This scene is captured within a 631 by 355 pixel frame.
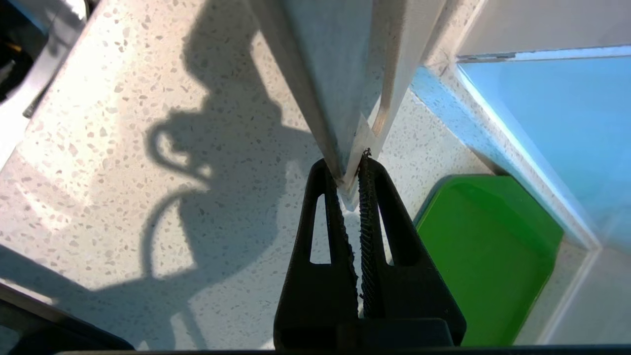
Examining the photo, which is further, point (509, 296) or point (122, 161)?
point (509, 296)

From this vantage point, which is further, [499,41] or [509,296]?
[509,296]

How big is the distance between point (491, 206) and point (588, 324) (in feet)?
0.789

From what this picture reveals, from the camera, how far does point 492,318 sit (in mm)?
426

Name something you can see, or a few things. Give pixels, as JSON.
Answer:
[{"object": "cutting board", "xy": [340, 74]}]

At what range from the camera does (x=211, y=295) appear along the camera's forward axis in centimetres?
24.0

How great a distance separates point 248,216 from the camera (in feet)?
0.766

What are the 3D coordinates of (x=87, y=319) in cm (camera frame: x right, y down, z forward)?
(-14.9, 9.2, 20.7)

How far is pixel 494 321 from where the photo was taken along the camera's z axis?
0.428 m

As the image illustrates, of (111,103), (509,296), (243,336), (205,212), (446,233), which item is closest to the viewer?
(111,103)

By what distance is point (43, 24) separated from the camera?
0.161 metres

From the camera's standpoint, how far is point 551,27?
0.171 meters

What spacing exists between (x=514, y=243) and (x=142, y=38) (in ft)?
1.494

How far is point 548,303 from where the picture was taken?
44.5 centimetres

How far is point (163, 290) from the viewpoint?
223 millimetres

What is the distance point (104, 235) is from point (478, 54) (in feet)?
0.861

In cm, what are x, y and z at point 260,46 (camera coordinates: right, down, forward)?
(-3.5, -8.4, 20.1)

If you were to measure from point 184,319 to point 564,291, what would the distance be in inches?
19.37
